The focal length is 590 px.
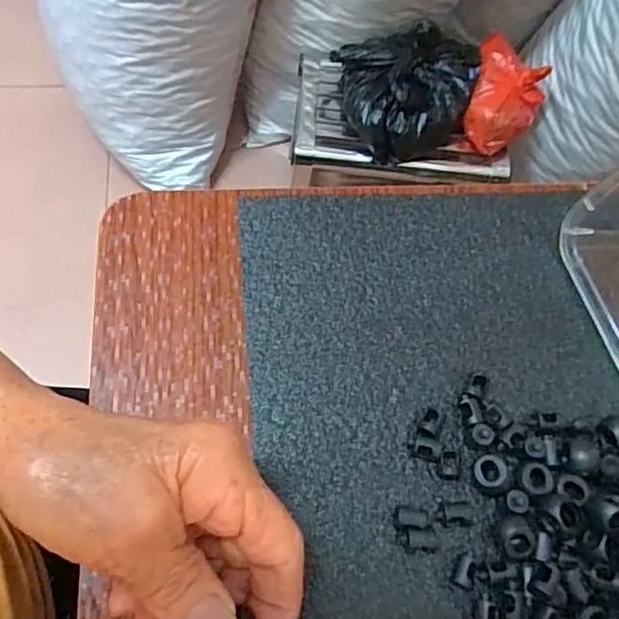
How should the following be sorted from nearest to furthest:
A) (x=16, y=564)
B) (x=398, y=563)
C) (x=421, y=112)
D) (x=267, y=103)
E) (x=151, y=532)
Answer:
(x=151, y=532) < (x=398, y=563) < (x=16, y=564) < (x=421, y=112) < (x=267, y=103)

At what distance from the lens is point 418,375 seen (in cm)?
28.8

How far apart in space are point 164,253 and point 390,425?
0.483 ft

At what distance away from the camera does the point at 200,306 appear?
0.991 feet

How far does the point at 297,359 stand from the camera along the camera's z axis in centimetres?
28.3

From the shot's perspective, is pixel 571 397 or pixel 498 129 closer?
pixel 571 397

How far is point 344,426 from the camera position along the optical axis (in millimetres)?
272

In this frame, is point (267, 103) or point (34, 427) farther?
point (267, 103)

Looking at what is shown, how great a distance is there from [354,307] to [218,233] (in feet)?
0.28

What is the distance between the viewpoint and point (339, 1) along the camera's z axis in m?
0.81

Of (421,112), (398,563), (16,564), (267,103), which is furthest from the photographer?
(267,103)

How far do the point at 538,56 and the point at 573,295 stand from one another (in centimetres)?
69.3

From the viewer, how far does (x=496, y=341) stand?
30.4 centimetres

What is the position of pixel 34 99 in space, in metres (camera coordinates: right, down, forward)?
(-0.492, -0.375, 1.028)

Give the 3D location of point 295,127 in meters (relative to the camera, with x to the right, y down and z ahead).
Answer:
(-0.025, -0.307, 0.999)

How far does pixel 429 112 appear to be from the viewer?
760mm

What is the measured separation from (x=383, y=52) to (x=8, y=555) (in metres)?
0.70

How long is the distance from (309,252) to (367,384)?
0.252 ft

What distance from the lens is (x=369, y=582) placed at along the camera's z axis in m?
0.24

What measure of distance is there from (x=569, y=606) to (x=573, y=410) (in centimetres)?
9.0

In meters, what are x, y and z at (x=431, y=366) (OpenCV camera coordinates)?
(0.059, 0.028, 0.291)

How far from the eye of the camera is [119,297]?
30.0 centimetres
